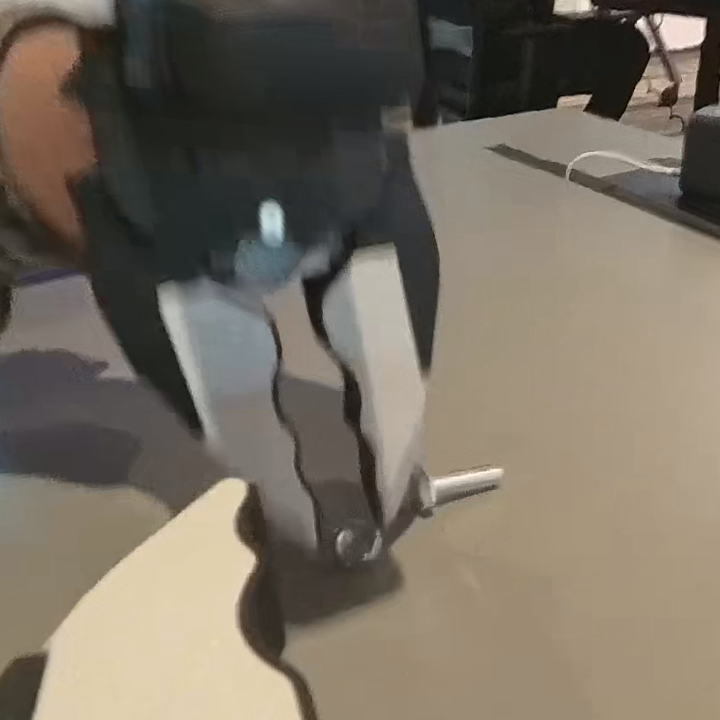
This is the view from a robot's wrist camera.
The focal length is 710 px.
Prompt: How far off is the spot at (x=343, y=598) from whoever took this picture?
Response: It's 24.8 centimeters away.

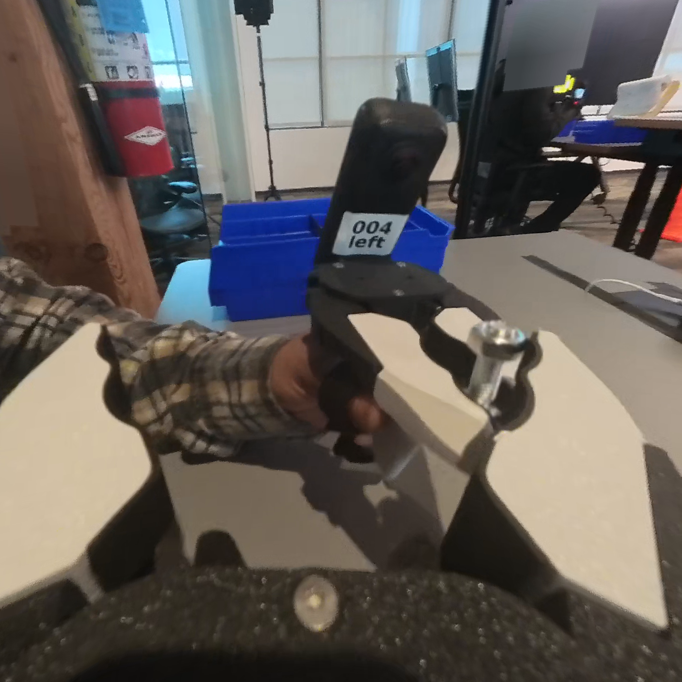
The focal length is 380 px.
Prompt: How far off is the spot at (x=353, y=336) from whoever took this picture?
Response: It's 16.5 centimeters away.

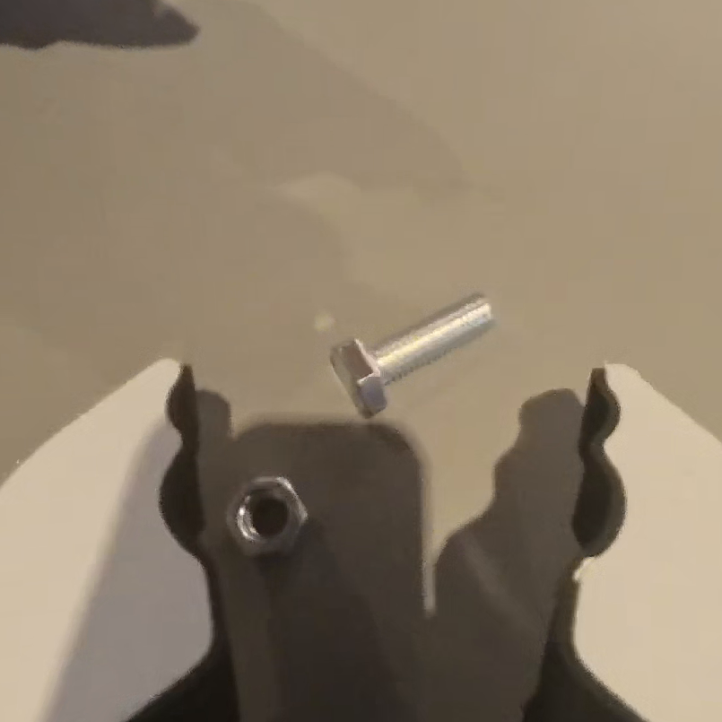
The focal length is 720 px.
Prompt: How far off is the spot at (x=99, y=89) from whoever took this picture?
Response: It's 21.7 centimeters away.

